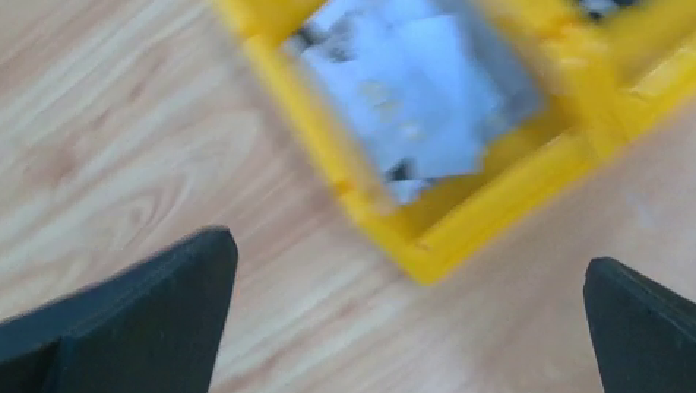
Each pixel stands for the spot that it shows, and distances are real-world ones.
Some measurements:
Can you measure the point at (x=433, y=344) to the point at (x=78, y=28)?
It comes to 31.2 centimetres.
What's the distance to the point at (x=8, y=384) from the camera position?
Maybe 7.5 centimetres.
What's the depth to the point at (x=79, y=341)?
Roughly 9.3 centimetres from the viewpoint.
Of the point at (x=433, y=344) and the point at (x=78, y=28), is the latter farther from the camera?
yes
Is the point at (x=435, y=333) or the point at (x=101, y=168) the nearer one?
Pretty sure it's the point at (x=435, y=333).
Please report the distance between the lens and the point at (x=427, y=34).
I'd estimate 34.0 centimetres.
